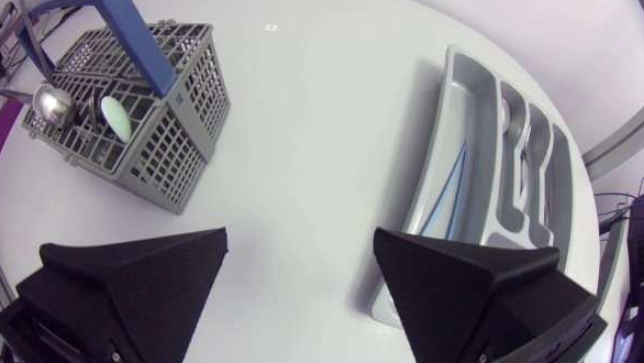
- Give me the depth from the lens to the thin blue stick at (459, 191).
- Its depth is about 0.266 m.
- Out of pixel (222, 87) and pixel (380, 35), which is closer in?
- Pixel (222, 87), I think.
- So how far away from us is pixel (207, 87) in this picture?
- Its depth is about 0.199 m.
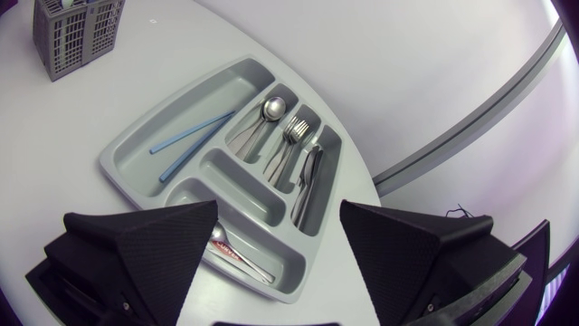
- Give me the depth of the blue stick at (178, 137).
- Its depth is about 0.263 m.
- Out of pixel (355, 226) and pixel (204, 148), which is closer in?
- Pixel (355, 226), I think.
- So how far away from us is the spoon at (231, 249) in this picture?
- Its depth is about 0.226 m.
